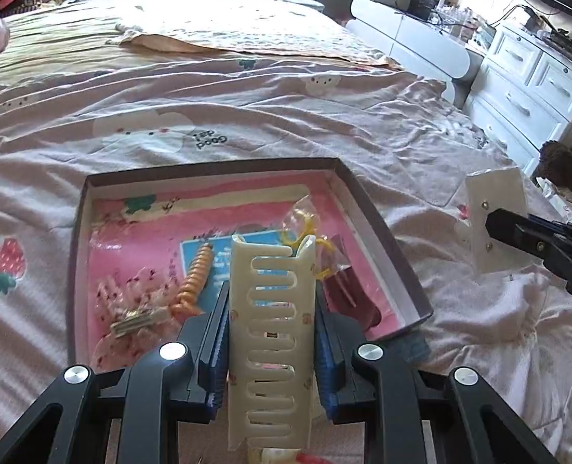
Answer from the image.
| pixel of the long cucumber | not visible |
| cream plastic hair clip pixel | 270,341 |
| pixel of the bed | 218,103 |
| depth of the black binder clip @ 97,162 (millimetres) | not in view |
